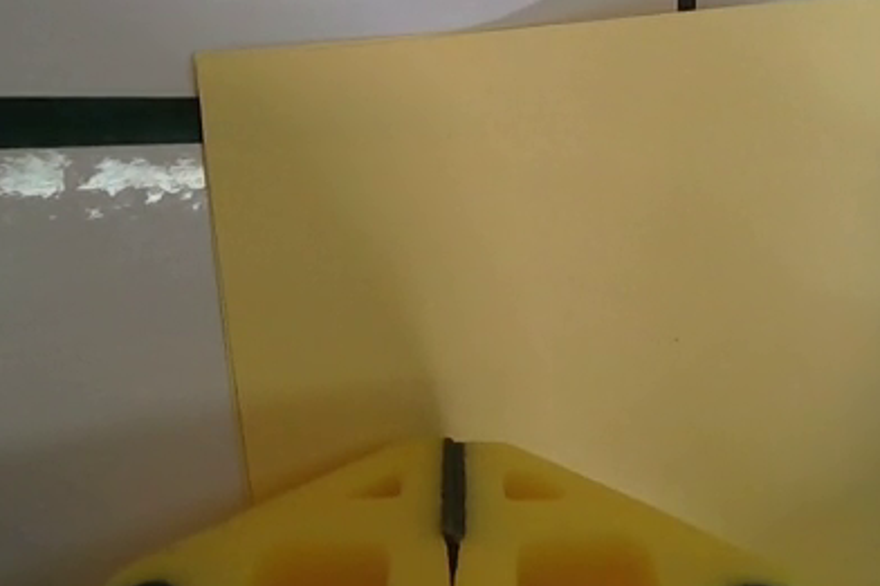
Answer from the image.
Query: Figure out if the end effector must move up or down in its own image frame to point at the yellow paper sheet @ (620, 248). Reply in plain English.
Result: Up, toward the yellow paper sheet @ (620, 248).
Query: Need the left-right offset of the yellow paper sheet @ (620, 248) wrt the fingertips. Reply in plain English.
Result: I'd say 19 mm right.
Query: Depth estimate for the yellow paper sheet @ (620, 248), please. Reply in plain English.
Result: About 102 mm.
